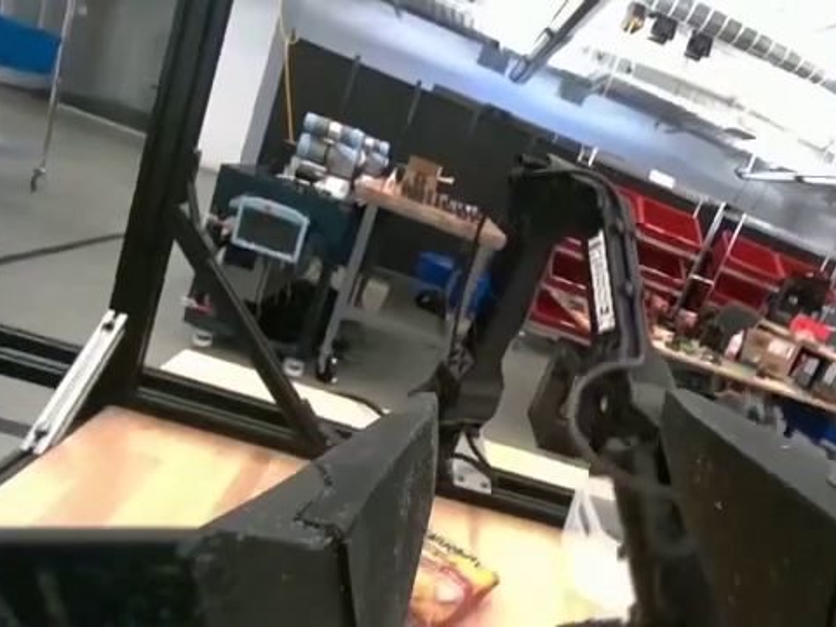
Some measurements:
How far are the fingers' ends from the orange-yellow Maruchan packet in m? Just the number.
Answer: 0.436
